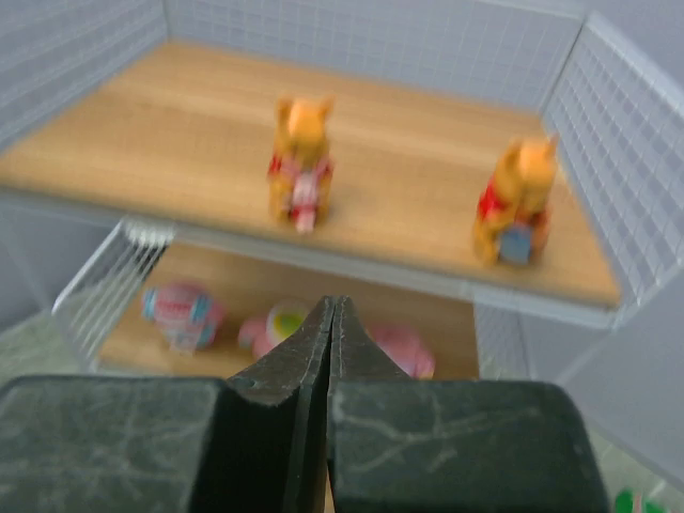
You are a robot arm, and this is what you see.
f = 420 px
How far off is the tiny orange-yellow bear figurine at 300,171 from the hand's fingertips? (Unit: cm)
6.1 centimetres
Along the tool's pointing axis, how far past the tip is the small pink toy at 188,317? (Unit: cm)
6.6 centimetres
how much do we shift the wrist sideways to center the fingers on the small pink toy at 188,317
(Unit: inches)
Left: 4.1 inches
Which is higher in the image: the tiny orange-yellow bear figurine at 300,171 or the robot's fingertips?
The tiny orange-yellow bear figurine at 300,171
